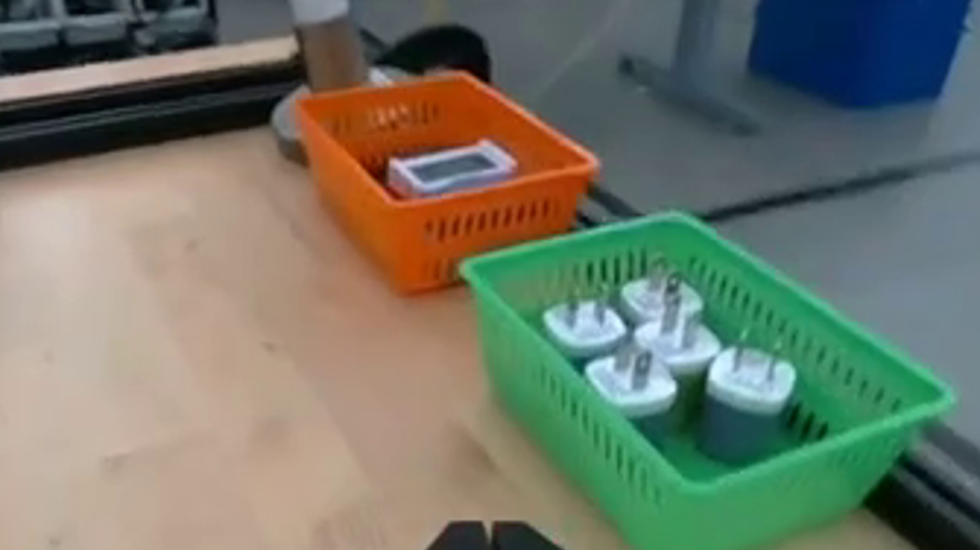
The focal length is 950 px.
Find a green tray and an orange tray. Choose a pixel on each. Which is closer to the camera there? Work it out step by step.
Green tray: at (697, 510), depth ≈ 29.2 cm
Orange tray: at (378, 124), depth ≈ 56.1 cm
Depths: 29.2 < 56.1
Answer: green tray
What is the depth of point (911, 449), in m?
0.34
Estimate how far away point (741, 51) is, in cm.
341.8
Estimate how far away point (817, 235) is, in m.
2.33
